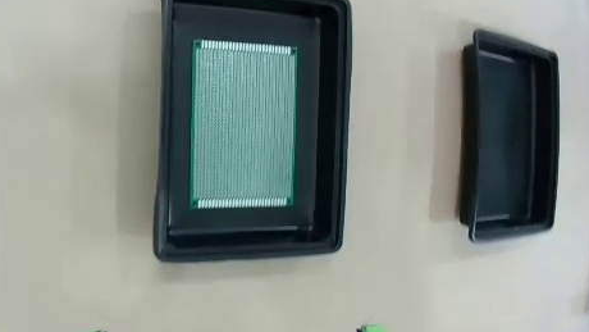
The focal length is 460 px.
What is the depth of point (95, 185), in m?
0.312
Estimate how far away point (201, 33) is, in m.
0.316
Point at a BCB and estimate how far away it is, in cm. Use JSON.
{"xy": [245, 123], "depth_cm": 33.4}
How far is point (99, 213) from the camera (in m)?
0.315
